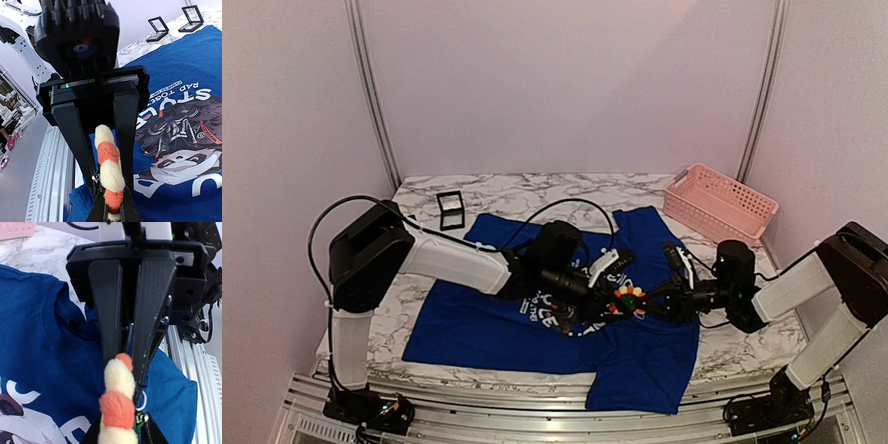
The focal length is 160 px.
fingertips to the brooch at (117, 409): 54 mm
